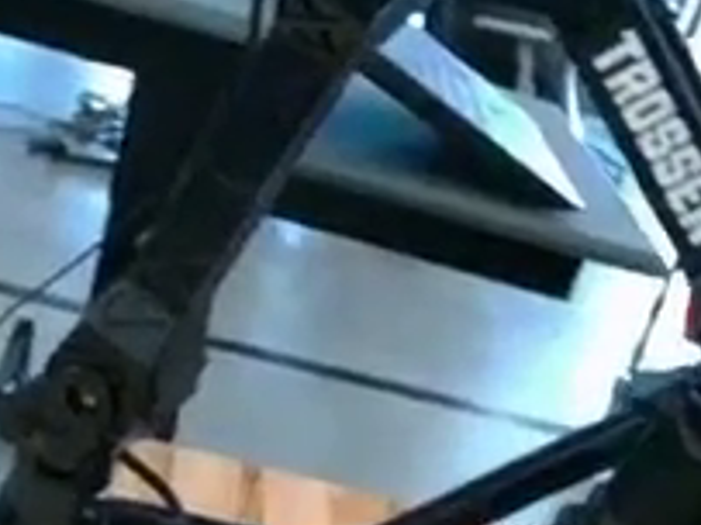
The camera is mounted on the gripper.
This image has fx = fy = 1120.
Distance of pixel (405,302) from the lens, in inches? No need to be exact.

130 in

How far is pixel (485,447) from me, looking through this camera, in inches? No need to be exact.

101 in

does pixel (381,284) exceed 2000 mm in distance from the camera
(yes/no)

yes

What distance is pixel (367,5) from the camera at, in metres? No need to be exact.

0.49 m

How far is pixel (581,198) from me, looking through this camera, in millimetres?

966 mm

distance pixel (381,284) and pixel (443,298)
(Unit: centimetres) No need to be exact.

21 cm

